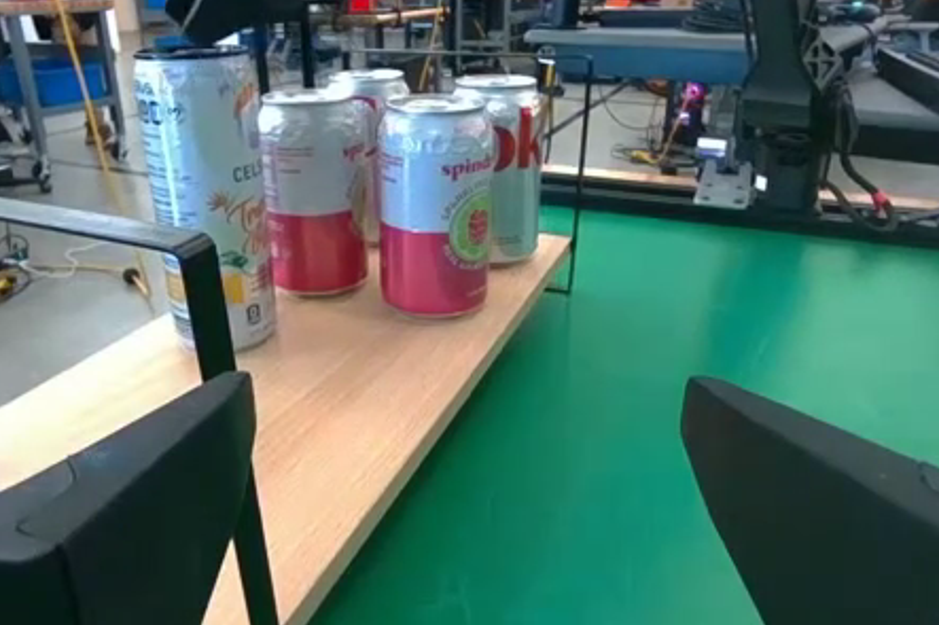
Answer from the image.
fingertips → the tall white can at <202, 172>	10 in
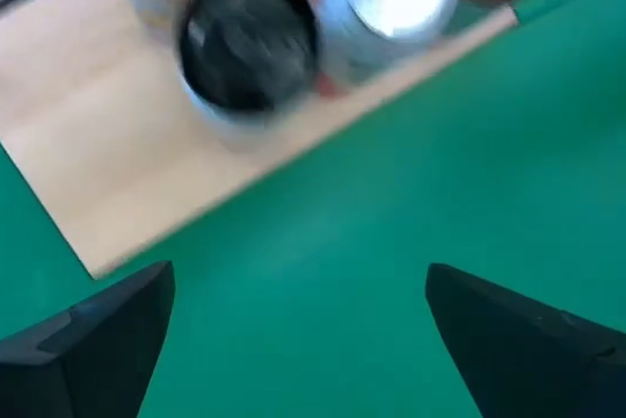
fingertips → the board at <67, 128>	10 in
